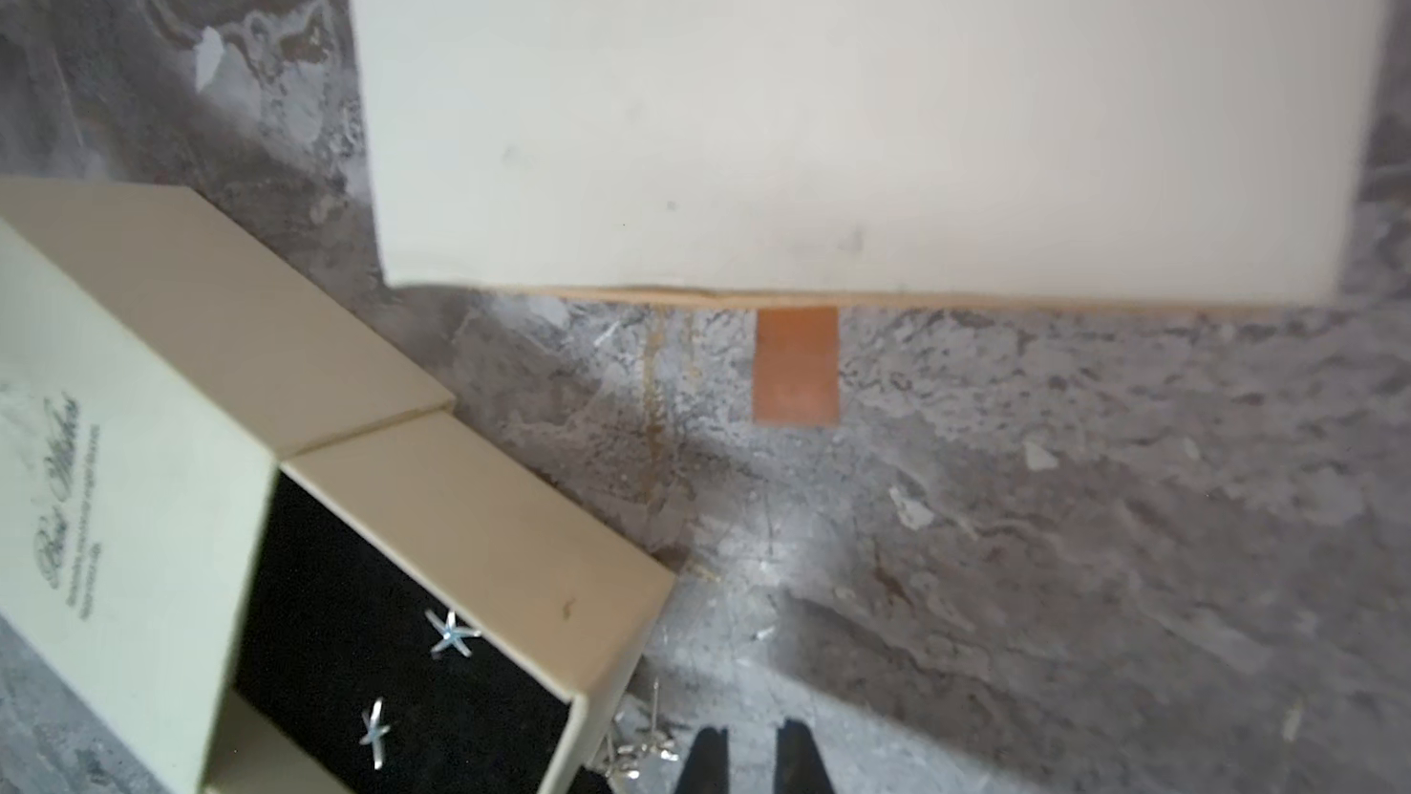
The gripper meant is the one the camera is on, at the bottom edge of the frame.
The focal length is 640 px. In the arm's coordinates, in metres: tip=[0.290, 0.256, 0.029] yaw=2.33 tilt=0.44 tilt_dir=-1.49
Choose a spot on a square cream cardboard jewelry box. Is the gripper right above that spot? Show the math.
Square cream cardboard jewelry box: at (160, 380)
Where the gripper would land: (798, 690)
Error right in the image ~ -0.090 m
Error up in the image ~ 0.052 m
Image right, in the arm's axes = (cos(yaw), sin(yaw)) = (cos(2.33), sin(2.33)) = (-0.688, 0.725)
Image up, in the arm's axes = (-sin(yaw), cos(yaw)) = (-0.725, -0.688)
Move = error right * image right + error up * image up = -0.090 * (-0.688, 0.725) + 0.052 * (-0.725, -0.688) = (0.024, -0.101) m
New position = tip + move = (0.290, 0.256) + (0.024, -0.101) = (0.314, 0.155) m
Length of the move = sqrt(0.024**2 + (-0.101)**2) = 0.104 m
Lined up (within 0.02 m)? 0.104 >= 0.02, so no
